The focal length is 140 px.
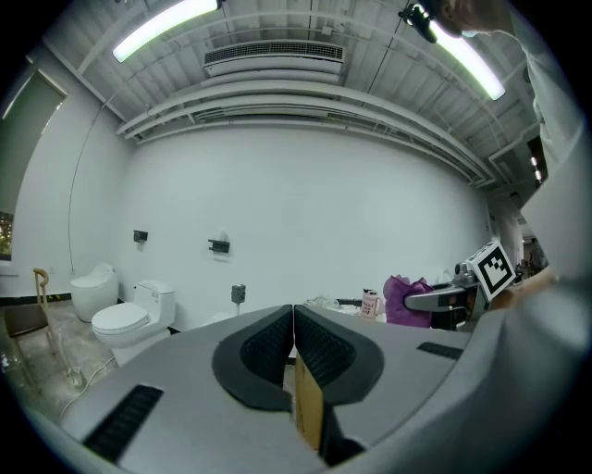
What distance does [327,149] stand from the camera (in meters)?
1.325

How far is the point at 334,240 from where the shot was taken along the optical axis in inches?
47.54

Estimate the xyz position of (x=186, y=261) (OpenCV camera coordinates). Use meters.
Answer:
(-1.054, 0.236, 1.153)

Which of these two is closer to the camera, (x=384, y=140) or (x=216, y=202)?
(x=216, y=202)

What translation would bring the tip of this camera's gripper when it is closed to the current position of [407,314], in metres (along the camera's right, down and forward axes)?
(0.193, 0.084, 0.081)

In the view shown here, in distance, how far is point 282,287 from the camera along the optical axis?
3.765ft

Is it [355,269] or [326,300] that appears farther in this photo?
[355,269]

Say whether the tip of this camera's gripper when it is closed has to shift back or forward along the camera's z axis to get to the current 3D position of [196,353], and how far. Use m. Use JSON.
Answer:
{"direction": "back", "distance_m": 0.069}

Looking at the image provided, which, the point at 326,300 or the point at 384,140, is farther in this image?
the point at 384,140

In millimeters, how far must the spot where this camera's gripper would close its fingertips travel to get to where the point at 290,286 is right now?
1103

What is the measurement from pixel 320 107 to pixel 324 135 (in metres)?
0.311

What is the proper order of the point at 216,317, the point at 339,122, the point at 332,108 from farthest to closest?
the point at 339,122, the point at 332,108, the point at 216,317

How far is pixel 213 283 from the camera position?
1.137 meters

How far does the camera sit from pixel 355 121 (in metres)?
1.318

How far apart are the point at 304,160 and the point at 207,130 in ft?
4.384

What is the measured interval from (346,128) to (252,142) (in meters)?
1.047

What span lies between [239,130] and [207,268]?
5.116 feet

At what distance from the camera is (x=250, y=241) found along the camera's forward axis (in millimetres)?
1191

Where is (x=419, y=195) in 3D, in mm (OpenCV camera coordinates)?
(1483, -495, 1303)

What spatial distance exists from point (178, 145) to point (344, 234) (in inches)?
91.08

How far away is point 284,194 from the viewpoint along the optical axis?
4.097 ft

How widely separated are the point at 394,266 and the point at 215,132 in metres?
2.501

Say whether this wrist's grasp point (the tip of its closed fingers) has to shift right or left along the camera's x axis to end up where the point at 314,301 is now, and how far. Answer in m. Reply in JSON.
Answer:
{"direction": "right", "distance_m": 0.152}

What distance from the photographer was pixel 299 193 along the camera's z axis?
1.253 meters

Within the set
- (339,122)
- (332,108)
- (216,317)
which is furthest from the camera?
(339,122)

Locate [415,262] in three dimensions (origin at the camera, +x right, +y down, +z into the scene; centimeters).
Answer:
(128.3, 26.7, 120.1)

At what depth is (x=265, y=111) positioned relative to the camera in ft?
4.158
